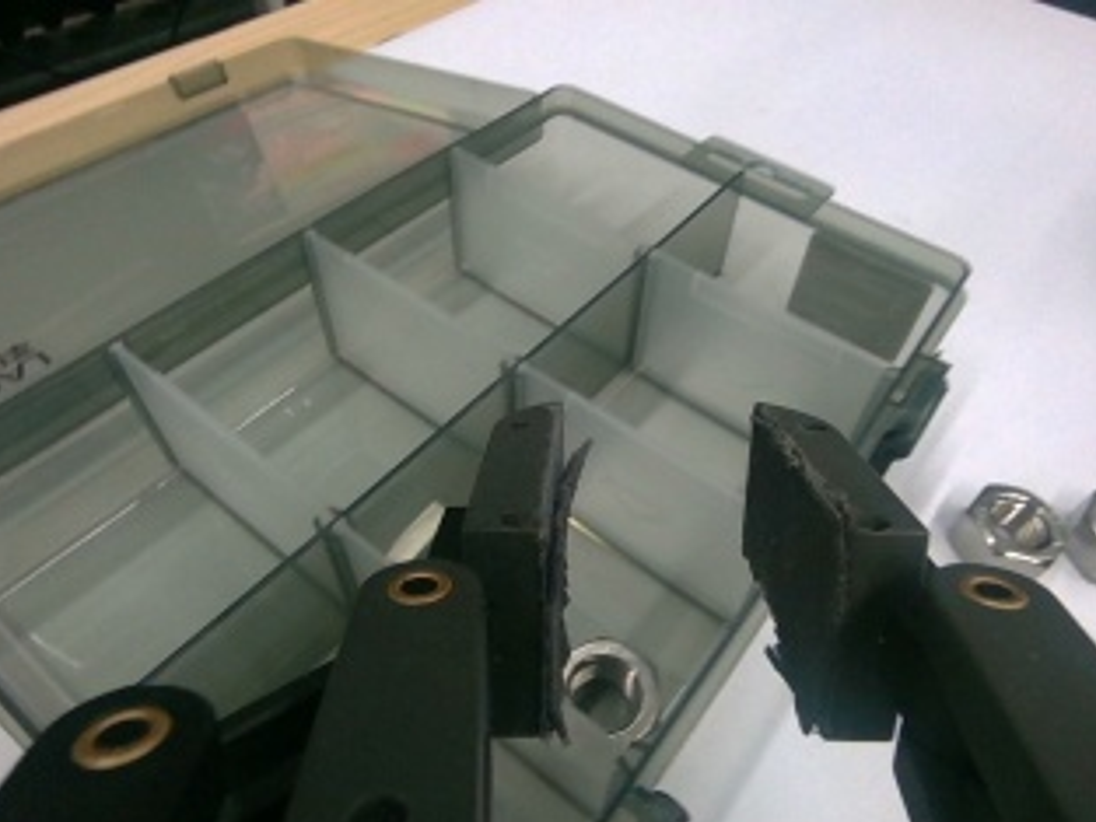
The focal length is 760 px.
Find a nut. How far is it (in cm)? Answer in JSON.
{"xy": [1006, 533], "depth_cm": 17.6}
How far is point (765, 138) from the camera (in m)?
0.299
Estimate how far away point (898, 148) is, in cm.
30.3
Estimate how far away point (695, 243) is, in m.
0.202
